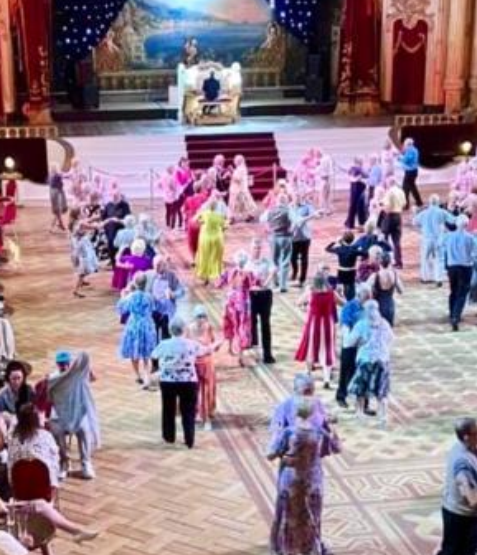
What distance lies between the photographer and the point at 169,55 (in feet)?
88.1

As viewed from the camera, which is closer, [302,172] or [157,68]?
[302,172]

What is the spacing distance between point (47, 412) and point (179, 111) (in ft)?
56.1

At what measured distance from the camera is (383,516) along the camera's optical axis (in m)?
8.01

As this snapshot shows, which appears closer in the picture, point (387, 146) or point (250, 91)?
point (387, 146)

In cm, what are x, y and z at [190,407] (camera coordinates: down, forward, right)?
(113, 915, -42)

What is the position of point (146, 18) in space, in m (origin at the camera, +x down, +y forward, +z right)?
(-6.36, 26.44, -2.29)

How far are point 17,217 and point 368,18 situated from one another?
9822mm

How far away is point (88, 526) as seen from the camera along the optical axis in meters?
7.78

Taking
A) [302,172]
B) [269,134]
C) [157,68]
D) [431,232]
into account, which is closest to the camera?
[431,232]

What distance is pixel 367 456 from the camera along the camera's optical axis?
29.9 feet

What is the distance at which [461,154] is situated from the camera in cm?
2390

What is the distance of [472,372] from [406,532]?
12.3 ft

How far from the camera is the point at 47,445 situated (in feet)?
24.0

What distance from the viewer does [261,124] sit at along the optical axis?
78.3 ft

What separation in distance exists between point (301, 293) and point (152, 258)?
2.58 meters

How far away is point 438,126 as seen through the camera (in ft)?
79.1

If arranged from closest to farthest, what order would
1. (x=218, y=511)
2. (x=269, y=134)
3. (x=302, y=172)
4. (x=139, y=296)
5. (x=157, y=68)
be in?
1. (x=218, y=511)
2. (x=139, y=296)
3. (x=302, y=172)
4. (x=269, y=134)
5. (x=157, y=68)

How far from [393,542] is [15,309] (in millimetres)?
7329

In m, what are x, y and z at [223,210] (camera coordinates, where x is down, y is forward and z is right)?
(-0.90, 14.41, -0.21)

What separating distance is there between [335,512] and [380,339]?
2.10 m

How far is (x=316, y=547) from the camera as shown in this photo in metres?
7.07
